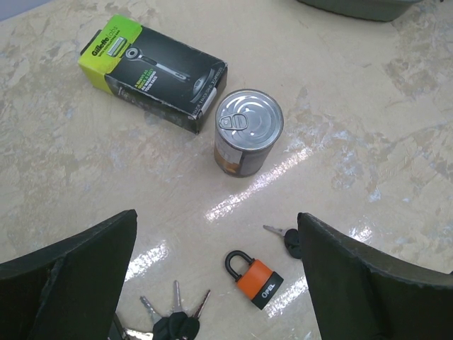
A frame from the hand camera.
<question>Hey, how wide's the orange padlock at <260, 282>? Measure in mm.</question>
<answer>40</answer>
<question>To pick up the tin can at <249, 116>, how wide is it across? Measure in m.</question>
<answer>0.069</answer>
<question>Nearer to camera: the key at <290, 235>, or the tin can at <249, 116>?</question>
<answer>tin can</answer>
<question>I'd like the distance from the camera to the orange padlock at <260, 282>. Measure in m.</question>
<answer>0.330</answer>
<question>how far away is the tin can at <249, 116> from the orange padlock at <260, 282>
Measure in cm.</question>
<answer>19.6</answer>
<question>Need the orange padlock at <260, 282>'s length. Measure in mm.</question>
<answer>72</answer>
